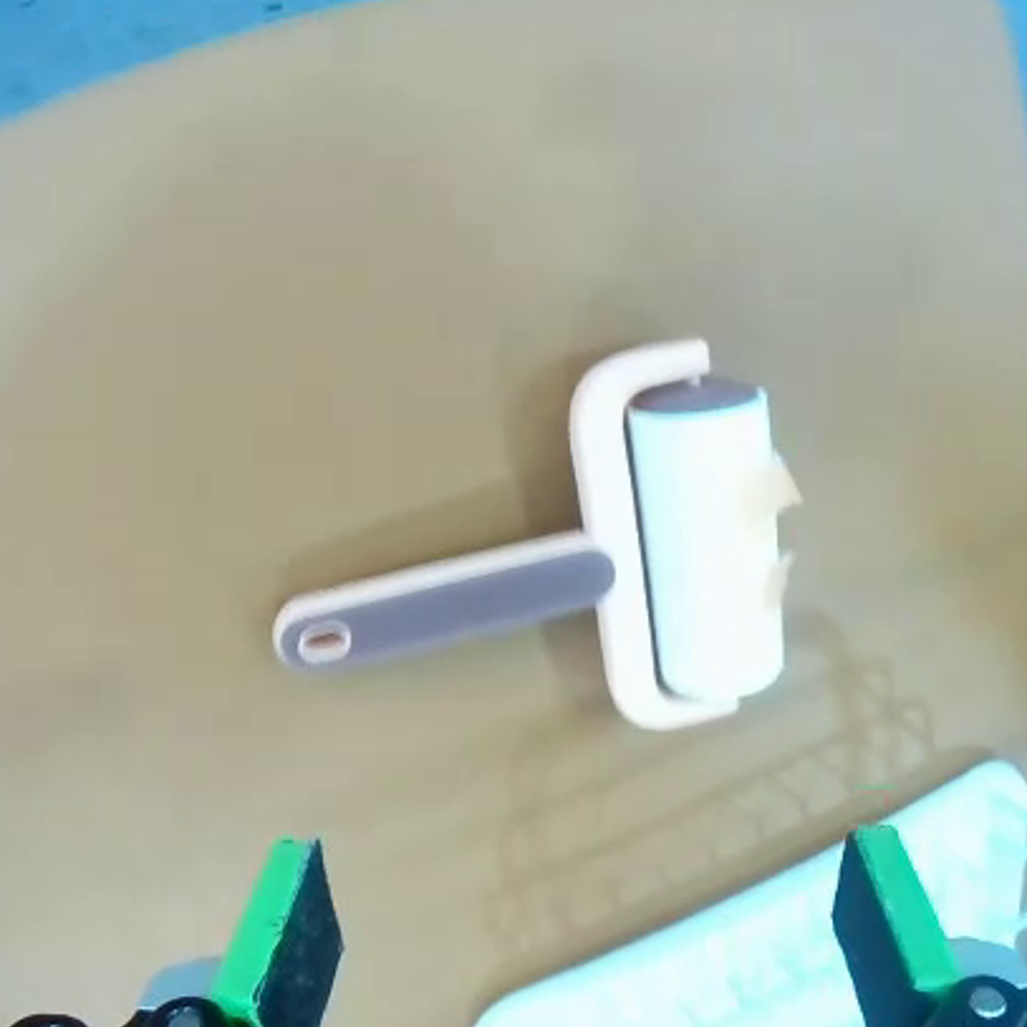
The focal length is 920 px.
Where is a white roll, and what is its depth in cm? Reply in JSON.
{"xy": [707, 468], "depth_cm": 27.1}
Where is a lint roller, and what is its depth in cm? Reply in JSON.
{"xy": [680, 563], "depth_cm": 29.0}
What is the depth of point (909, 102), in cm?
30.5
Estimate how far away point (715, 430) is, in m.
0.266
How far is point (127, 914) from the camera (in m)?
0.314
